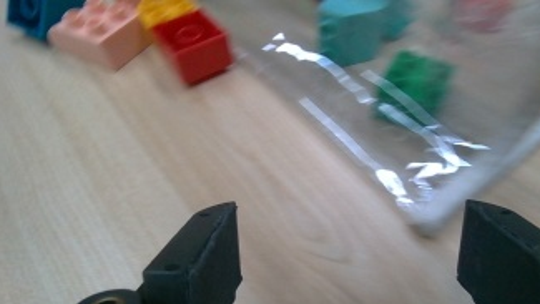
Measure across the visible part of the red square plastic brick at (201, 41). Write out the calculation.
Physical size ≈ 3.3 cm
Edge pixels: (168, 58), (223, 31)
Size in pixels = sqrt((223 - 168)^2 + (58 - 31)^2) = 61 px
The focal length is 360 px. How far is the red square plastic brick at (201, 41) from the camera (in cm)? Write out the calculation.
Distance = focal length * physical size / size in pixels = 360 * 3.3 / 61 = 19.5 cm
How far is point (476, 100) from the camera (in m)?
0.197
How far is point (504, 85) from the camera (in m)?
0.204
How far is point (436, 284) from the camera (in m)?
0.140
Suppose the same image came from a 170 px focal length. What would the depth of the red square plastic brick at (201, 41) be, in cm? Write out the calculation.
Distance = focal length * physical size / size in pixels = 170 * 3.3 / 61 = 9.2 cm
